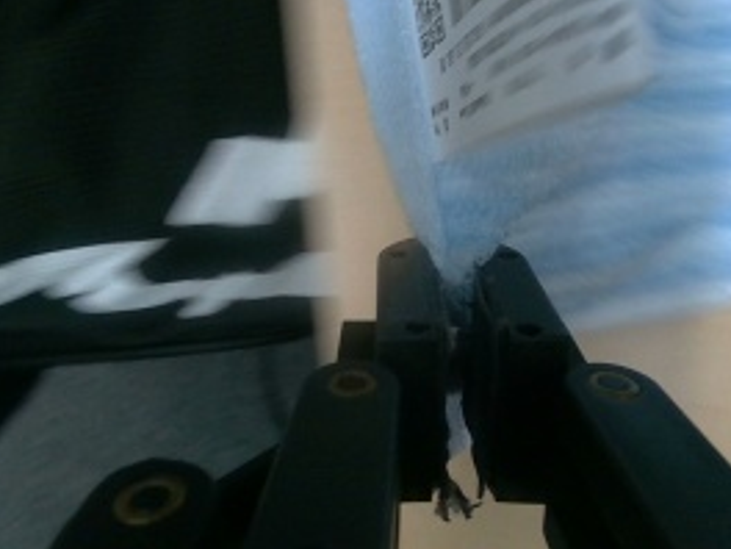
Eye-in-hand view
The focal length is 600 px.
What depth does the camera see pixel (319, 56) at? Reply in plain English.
Pixel (319, 56) is at a depth of 18.4 centimeters.
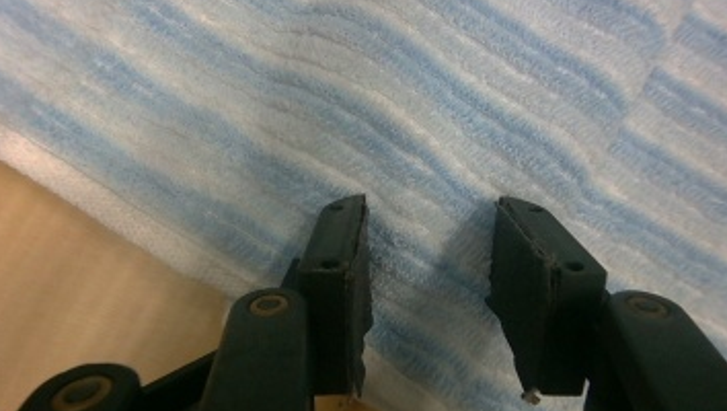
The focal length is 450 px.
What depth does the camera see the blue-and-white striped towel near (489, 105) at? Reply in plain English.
The blue-and-white striped towel near (489, 105) is at a depth of 12.1 centimeters.
